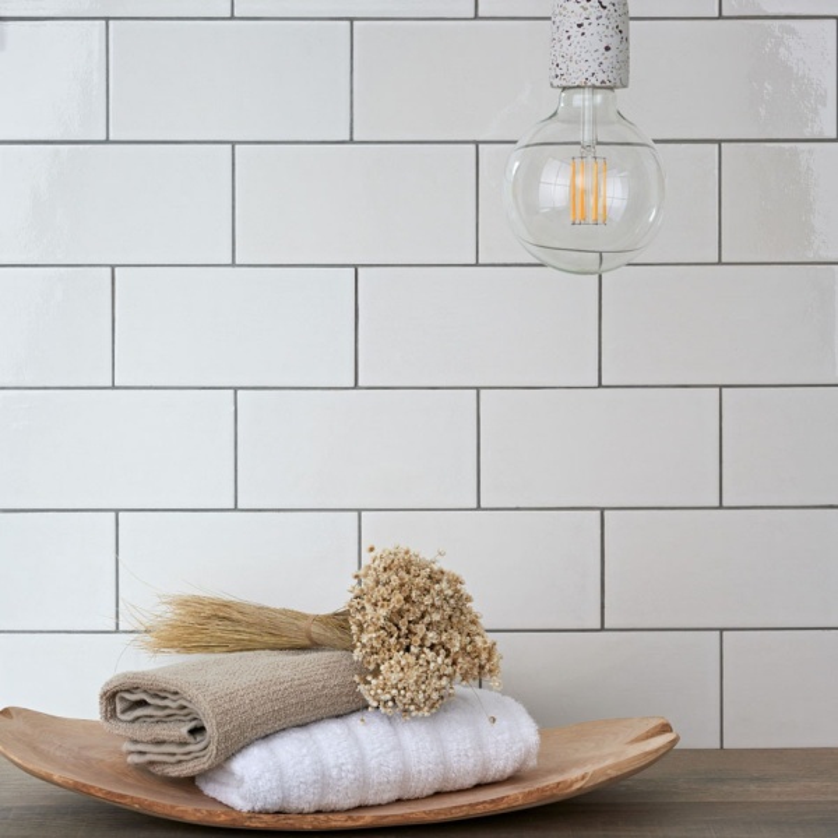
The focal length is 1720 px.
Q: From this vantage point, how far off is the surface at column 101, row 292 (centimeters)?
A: Approximately 120.2 cm.
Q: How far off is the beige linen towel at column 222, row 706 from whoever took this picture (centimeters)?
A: Approximately 100.6 cm.
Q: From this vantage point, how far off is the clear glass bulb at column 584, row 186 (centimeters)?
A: Approximately 91.5 cm.
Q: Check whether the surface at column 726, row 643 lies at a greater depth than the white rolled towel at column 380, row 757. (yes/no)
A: Yes.
